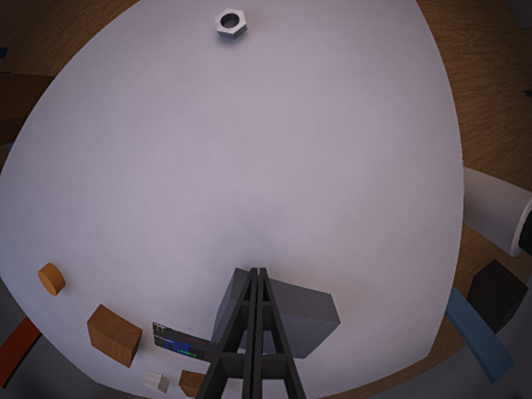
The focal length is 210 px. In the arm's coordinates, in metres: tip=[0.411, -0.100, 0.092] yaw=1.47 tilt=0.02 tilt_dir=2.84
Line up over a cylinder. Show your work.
Cylinder: pixel (51, 278)
Going straight down, the gripper lands at: (260, 243)
Gap right in the picture: about -0.246 m
Gap up in the picture: about -0.061 m
Picture right, in the arm's axes = (cos(yaw), sin(yaw)) = (cos(1.47), sin(1.47)) = (0.101, 0.995)
Picture up, in the arm's axes = (-sin(yaw), cos(yaw)) = (-0.995, 0.101)
Move = gap right * picture right + gap up * picture up = -0.246 * (0.101, 0.995) + (-0.061) * (-0.995, 0.101) = (0.036, -0.251) m
Goal = tip + move = (0.411, -0.100) + (0.036, -0.251) = (0.447, -0.351) m
Length of the move = sqrt(0.036^2 + (-0.251)^2) = 0.254 m
Lined up before moving (within 0.02 m)? 0.254 >= 0.02, so no
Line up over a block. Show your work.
Block: pixel (296, 313)
Going straight down, the gripper lands at: (260, 243)
Gap right in the picture: about 0.023 m
Gap up in the picture: about -0.037 m
Picture right, in the arm's axes = (cos(yaw), sin(yaw)) = (cos(1.47), sin(1.47)) = (0.101, 0.995)
Picture up, in the arm's axes = (-sin(yaw), cos(yaw)) = (-0.995, 0.101)
Move = gap right * picture right + gap up * picture up = 0.023 * (0.101, 0.995) + (-0.037) * (-0.995, 0.101) = (0.039, 0.019) m
Goal = tip + move = (0.411, -0.100) + (0.039, 0.019) = (0.450, -0.081) m
Length of the move = sqrt(0.039^2 + 0.019^2) = 0.043 m
Lined up before moving (within 0.02 m)? 0.043 >= 0.02, so no
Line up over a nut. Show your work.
Nut: pixel (227, 18)
Going straight down, the gripper lands at: (260, 243)
Gap right in the picture: about -0.018 m
Gap up in the picture: about 0.140 m
Picture right, in the arm's axes = (cos(yaw), sin(yaw)) = (cos(1.47), sin(1.47)) = (0.101, 0.995)
Picture up, in the arm's axes = (-sin(yaw), cos(yaw)) = (-0.995, 0.101)
Move = gap right * picture right + gap up * picture up = -0.018 * (0.101, 0.995) + 0.140 * (-0.995, 0.101) = (-0.141, -0.004) m
Goal = tip + move = (0.411, -0.100) + (-0.141, -0.004) = (0.270, -0.104) m
Length of the move = sqrt((-0.141)^2 + (-0.004)^2) = 0.141 m
Lined up before moving (within 0.02 m)? 0.141 >= 0.02, so no
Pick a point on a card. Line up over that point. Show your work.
Card: pixel (184, 343)
Going straight down, the gripper lands at: (260, 243)
Gap right in the picture: about -0.085 m
Gap up in the picture: about -0.134 m
Picture right, in the arm's axes = (cos(yaw), sin(yaw)) = (cos(1.47), sin(1.47)) = (0.101, 0.995)
Picture up, in the arm's axes = (-sin(yaw), cos(yaw)) = (-0.995, 0.101)
Move = gap right * picture right + gap up * picture up = -0.085 * (0.101, 0.995) + (-0.134) * (-0.995, 0.101) = (0.125, -0.098) m
Goal = tip + move = (0.411, -0.100) + (0.125, -0.098) = (0.536, -0.198) m
Length of the move = sqrt(0.125^2 + (-0.098)^2) = 0.159 m
Lined up before moving (within 0.02 m)? 0.159 >= 0.02, so no
